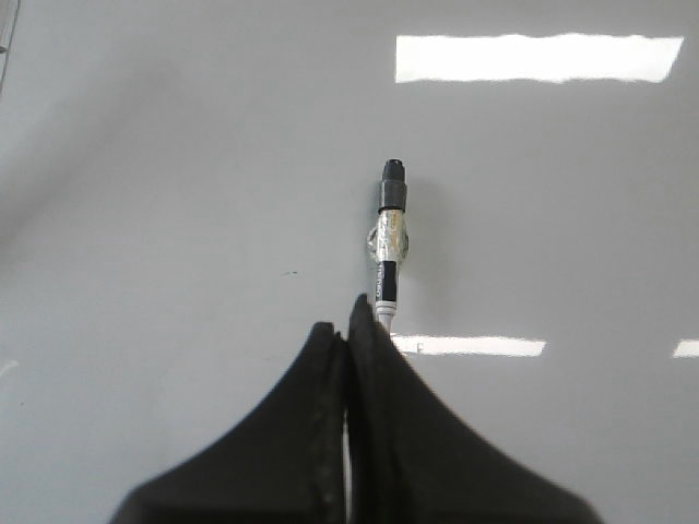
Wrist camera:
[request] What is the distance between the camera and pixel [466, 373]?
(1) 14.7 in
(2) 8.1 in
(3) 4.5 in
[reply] (1) 14.7 in
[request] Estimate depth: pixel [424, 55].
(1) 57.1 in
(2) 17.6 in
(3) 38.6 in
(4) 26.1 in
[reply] (2) 17.6 in
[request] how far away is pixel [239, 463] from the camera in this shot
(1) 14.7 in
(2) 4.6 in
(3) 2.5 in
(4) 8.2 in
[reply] (3) 2.5 in
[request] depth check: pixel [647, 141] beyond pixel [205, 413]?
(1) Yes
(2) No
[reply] (1) Yes
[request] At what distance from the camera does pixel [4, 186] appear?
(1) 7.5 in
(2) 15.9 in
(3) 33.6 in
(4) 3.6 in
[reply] (2) 15.9 in
